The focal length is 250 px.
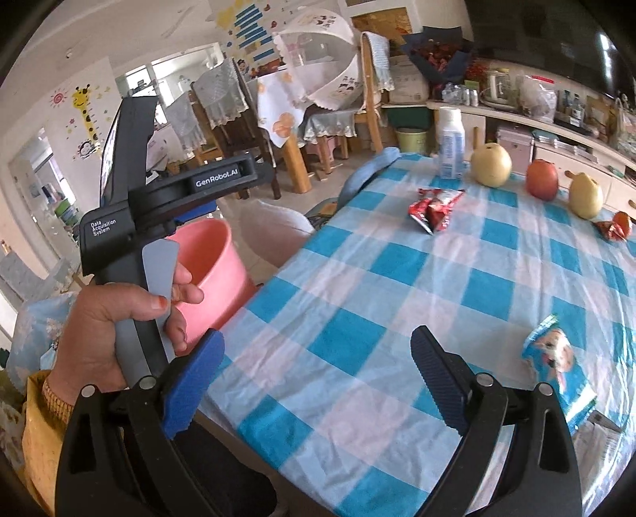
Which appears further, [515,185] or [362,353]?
[515,185]

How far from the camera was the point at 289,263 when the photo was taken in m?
0.32

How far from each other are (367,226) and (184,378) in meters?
0.31

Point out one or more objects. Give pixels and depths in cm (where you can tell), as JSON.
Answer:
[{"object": "small red wrapper", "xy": [614, 227]}, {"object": "apple", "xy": [543, 179]}, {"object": "white bottle", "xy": [451, 143], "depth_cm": 34.4}]

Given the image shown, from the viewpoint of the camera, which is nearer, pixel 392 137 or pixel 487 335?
pixel 487 335

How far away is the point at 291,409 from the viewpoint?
18.2cm

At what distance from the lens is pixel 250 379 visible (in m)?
0.21

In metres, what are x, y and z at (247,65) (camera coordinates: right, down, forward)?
(-0.752, -2.040, 1.832)

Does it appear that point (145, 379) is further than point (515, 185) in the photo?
No

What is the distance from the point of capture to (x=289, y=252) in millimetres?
404

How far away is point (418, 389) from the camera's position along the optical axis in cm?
16.9

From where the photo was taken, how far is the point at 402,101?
1.24m

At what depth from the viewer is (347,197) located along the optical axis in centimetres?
44.7

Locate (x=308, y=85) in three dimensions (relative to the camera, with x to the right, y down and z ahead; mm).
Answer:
(-60, -949, 1054)

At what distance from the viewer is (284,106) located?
111.7cm

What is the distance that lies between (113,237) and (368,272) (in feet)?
0.81

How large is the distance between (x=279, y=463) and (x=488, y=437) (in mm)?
174

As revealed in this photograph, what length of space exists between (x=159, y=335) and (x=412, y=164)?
51.9cm
